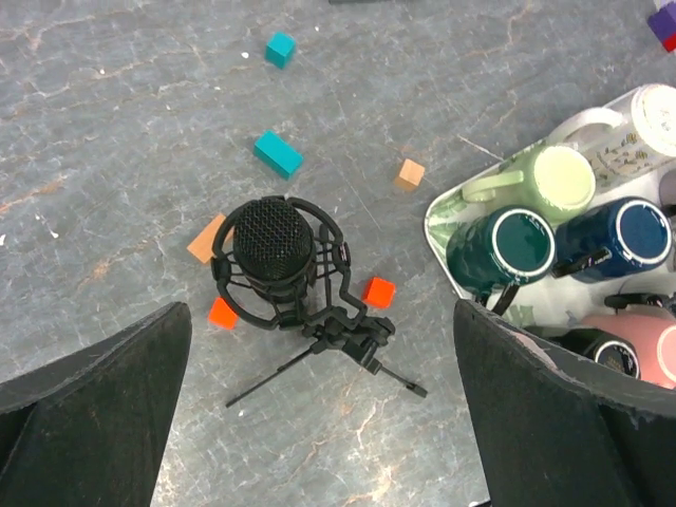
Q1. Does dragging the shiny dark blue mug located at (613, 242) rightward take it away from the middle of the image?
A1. Yes

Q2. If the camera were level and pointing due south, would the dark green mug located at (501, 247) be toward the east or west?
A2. West

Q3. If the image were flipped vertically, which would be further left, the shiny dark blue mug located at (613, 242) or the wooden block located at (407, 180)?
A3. The wooden block

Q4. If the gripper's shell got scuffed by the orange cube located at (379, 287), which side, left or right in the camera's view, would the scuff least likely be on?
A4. Left

